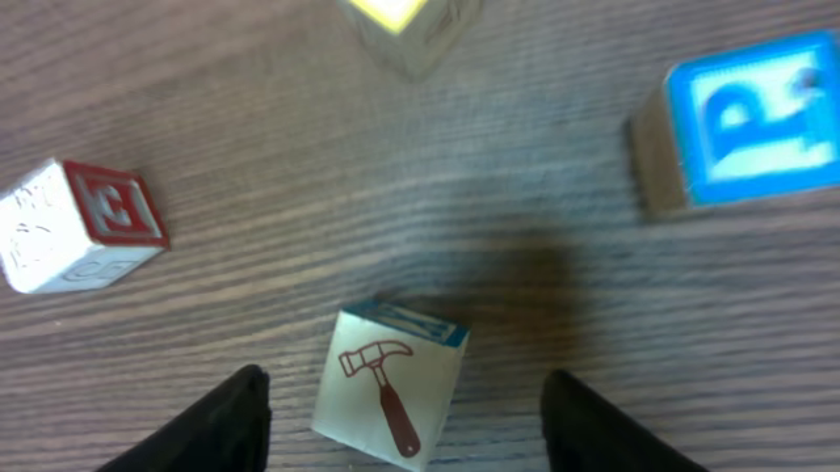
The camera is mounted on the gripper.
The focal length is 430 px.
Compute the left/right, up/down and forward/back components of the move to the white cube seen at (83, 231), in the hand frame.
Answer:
Left 9.6 centimeters, up 2.1 centimeters, forward 3.8 centimeters
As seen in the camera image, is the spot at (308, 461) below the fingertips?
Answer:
Yes
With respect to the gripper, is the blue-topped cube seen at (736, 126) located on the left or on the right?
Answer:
Right
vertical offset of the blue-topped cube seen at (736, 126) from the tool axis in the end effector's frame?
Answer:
Up 5.6 centimeters
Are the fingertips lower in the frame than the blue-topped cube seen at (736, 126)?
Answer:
Yes
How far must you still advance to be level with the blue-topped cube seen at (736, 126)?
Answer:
1.5 centimeters
